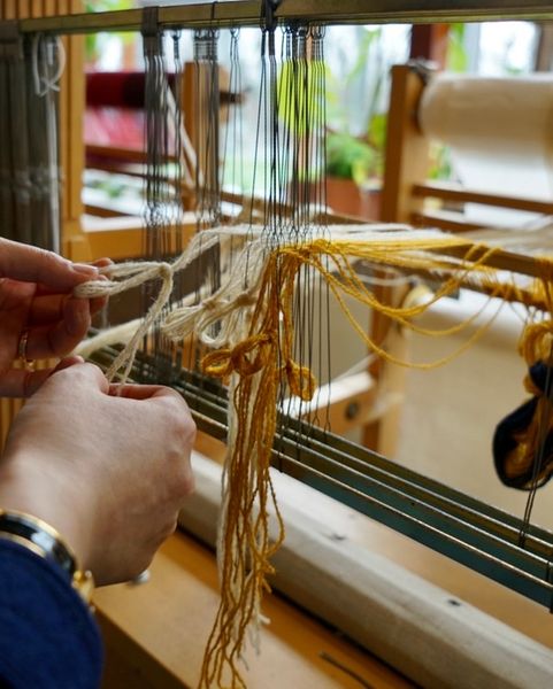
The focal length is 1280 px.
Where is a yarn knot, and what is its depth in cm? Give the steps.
Location: (239, 357)
Edge pixels: (204, 370), (270, 346)
Size in the image = sqrt((270 - 204)^2 + (370 - 346)^2) = 70 px
Real size ≈ 6.3 cm
Depth = focal length * real size / size in the image = 1280 * 6.3 / 70 = 115.2 cm
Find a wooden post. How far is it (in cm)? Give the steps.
Location: (394, 210)
Edge pixels: (381, 451), (408, 66)
Size in the image = sqrt((408 - 381)^2 + (451 - 66)^2) = 386 px
Real size ≈ 66.9 cm
Depth = focal length * real size / size in the image = 1280 * 66.9 / 386 = 221.8 cm
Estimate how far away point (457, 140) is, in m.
2.053
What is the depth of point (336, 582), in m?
1.350
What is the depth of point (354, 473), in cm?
115.1
